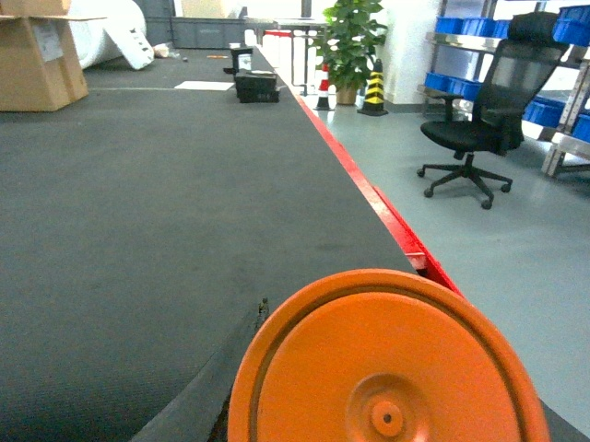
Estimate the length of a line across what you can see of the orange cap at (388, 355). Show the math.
Actual size ≈ 5.2 cm
Edges: (244, 355), (516, 355)
Size in pixels = 516 - 244 = 272 px
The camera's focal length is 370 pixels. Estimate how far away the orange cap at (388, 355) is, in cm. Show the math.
Depth = focal length · actual size / size in pixels = 370 · 5.2 / 272 = 7.1 cm
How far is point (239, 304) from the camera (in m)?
0.427
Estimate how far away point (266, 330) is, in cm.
7.1
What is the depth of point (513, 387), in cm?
6.7
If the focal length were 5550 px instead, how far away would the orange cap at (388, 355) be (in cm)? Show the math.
Depth = focal length · actual size / size in pixels = 5550 · 5.2 / 272 = 106.1 cm
